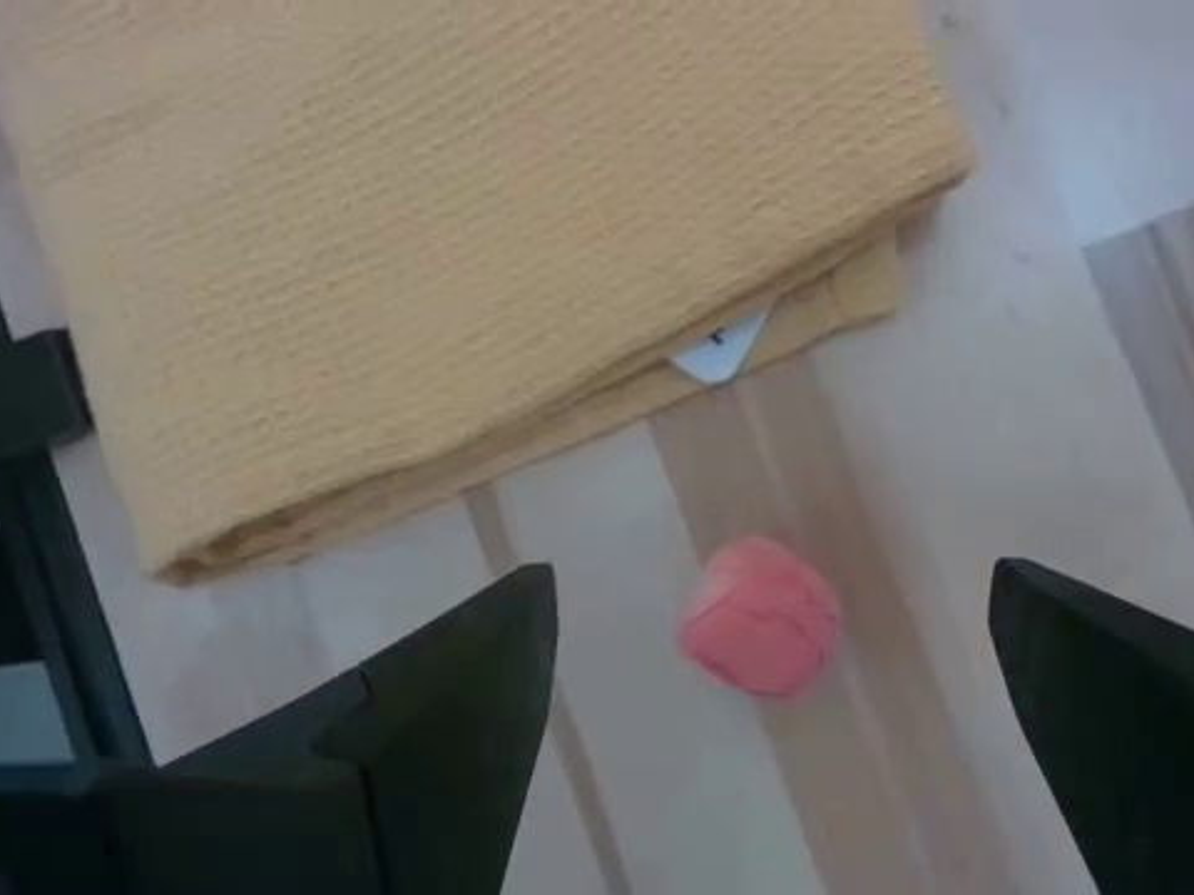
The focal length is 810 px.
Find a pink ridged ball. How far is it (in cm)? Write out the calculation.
Location: (759, 625)
Endpoints: (700, 588), (831, 653)
Size in pixels = √((831 - 700)² + (653 - 588)²) = 146 px
Physical size ≈ 2.6 cm
Distance from the camera = focal length × physical size / size in pixels = 810 × 2.6 / 146 = 14.4 cm
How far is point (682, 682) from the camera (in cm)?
16.6
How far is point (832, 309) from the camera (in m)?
0.15
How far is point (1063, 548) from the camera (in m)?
0.15
